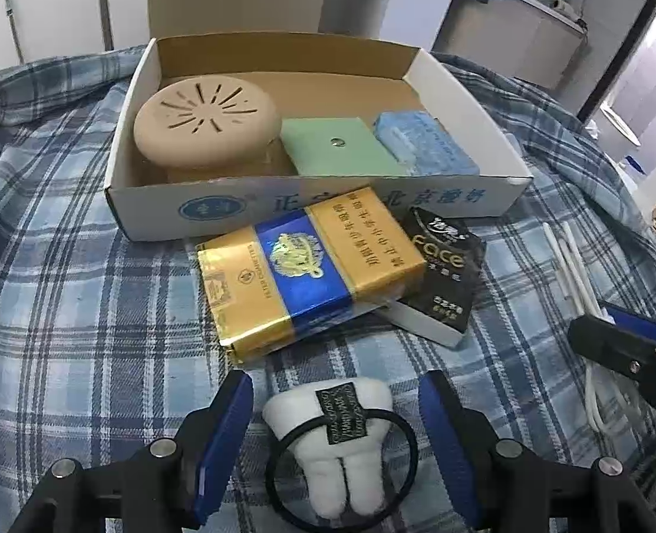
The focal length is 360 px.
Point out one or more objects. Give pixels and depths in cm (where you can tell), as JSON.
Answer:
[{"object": "plaid cloth", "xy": [42, 298], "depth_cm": 13.9}, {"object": "cardboard box", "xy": [313, 204], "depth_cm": 17.2}, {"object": "black hair tie", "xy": [277, 475]}, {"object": "black tissue pack", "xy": [445, 263], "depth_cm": 16.7}, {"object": "blue packet", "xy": [425, 145], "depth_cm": 21.1}, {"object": "white tooth-shaped plush", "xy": [336, 440], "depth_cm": 11.1}]

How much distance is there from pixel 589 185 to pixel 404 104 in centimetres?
18.0

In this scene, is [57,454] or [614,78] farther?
[614,78]

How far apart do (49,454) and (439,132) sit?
27.6 cm

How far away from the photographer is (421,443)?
13.6 centimetres

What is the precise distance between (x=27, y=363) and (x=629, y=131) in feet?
8.968

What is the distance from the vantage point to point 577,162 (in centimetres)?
26.6

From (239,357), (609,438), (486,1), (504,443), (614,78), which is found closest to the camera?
(504,443)

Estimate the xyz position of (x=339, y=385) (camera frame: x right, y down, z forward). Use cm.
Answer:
(0.4, 4.2, 12.3)

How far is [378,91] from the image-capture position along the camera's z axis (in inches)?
11.43

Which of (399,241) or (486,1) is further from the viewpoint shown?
(486,1)

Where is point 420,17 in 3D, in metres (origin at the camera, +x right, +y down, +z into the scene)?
(0.325, -0.904, 1.051)

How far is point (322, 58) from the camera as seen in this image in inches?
10.98

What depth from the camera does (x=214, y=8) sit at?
806 millimetres

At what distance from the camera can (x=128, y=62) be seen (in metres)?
0.239

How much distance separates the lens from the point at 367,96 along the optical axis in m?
0.280

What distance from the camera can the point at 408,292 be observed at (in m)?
0.150

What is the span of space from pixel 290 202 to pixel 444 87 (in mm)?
195
